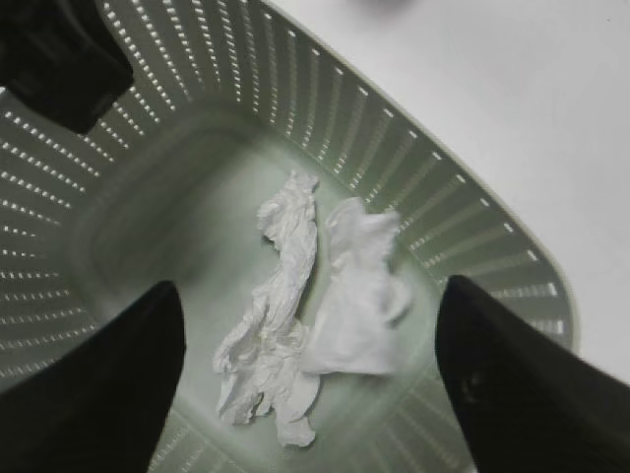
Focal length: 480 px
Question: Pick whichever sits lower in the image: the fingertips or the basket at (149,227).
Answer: the fingertips

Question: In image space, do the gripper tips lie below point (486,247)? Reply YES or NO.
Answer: YES

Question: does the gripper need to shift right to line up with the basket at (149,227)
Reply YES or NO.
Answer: NO

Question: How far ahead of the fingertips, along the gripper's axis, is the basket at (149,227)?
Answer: ~14.2 cm

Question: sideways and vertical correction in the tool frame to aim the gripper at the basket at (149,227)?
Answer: left by 8.7 cm, down by 4.0 cm

